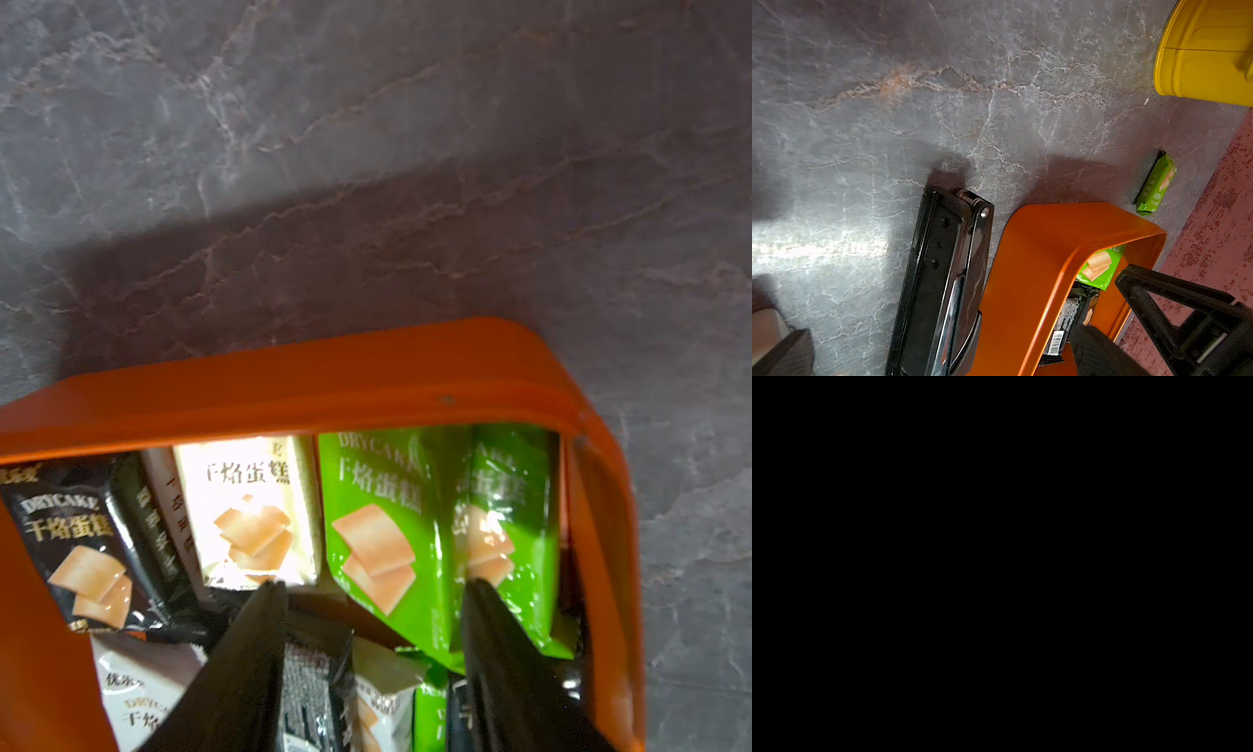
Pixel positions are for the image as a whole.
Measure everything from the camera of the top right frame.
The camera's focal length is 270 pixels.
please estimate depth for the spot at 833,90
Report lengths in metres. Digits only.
0.10
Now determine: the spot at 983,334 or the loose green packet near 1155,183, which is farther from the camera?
loose green packet near 1155,183
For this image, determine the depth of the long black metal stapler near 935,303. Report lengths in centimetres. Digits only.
15
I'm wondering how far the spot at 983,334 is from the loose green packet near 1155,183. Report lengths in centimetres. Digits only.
29
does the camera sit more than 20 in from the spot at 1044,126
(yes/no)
No
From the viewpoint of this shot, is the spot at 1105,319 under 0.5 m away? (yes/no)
Yes
